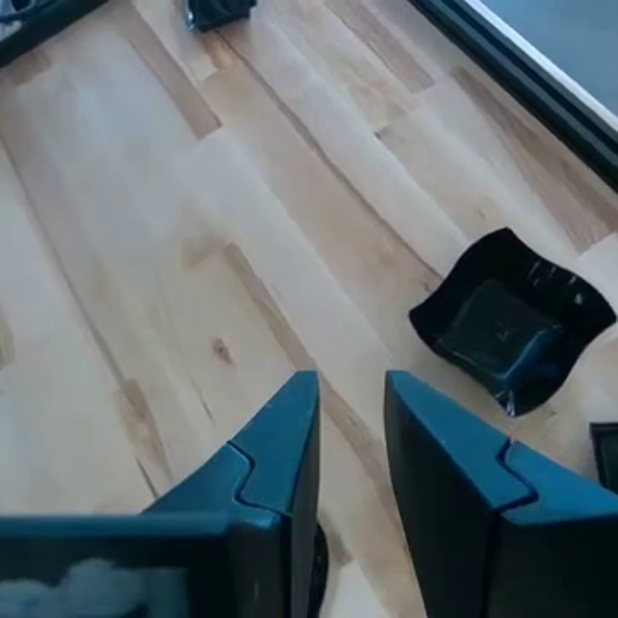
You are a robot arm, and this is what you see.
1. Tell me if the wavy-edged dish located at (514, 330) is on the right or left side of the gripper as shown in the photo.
right
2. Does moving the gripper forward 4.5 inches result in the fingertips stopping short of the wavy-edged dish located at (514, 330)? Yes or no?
yes
